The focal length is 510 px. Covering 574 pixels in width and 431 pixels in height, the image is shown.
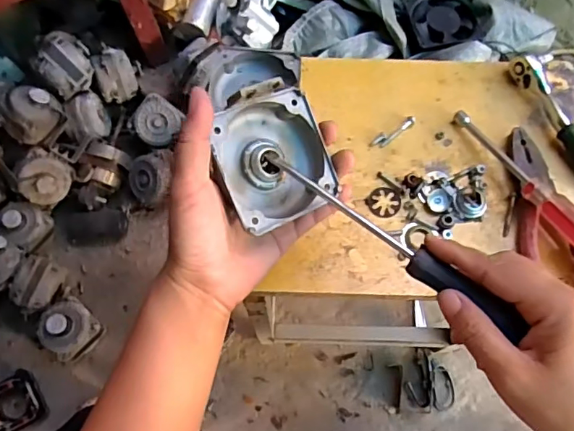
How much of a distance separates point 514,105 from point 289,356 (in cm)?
52.7

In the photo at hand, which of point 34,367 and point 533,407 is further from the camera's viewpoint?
point 34,367

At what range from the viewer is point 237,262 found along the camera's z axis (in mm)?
338

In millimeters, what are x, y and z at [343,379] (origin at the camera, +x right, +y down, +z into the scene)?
(91, 266, 816)

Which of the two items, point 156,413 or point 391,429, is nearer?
point 156,413

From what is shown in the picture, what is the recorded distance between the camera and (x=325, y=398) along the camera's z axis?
2.649ft

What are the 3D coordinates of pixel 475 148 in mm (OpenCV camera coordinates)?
(174, -61, 478)

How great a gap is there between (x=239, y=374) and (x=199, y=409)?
1.727 ft

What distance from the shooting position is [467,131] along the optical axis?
479 mm

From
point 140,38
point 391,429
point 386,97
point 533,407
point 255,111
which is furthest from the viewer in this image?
point 140,38

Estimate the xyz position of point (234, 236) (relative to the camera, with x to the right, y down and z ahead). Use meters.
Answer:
(-0.035, 0.014, 0.339)

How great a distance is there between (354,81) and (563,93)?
0.198m

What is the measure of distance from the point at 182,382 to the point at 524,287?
0.212 meters

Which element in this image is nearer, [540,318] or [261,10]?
[540,318]

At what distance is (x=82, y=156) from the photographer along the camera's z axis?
0.884m

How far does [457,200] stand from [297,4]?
2.264 feet

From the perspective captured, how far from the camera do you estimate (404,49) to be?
92.6cm

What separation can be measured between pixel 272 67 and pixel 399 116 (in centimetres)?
12.8

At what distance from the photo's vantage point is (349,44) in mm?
931

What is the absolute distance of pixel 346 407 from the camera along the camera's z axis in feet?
2.631

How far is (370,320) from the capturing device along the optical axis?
0.841 meters

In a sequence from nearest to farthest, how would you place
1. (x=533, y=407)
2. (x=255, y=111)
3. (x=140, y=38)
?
(x=533, y=407) → (x=255, y=111) → (x=140, y=38)

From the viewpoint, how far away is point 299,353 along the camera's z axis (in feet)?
2.748
